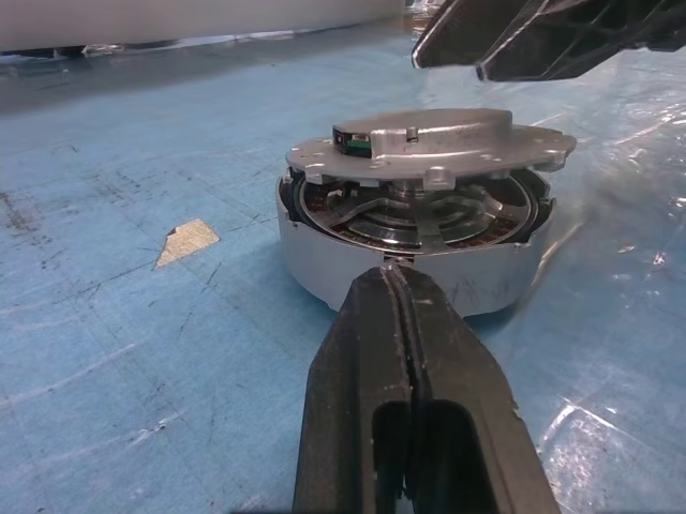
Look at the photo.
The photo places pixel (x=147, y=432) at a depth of 10.5 centimeters.
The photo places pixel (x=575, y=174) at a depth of 22.9 centimeters.
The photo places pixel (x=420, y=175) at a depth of 11.4 centimeters.
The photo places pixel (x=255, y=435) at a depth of 10.3 centimeters.
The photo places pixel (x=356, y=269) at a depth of 12.2 centimeters.
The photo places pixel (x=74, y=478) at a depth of 9.5 centimeters.
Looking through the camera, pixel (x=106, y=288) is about 15.3 centimeters away.
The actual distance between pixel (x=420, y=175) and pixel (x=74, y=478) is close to 11.1 centimeters.
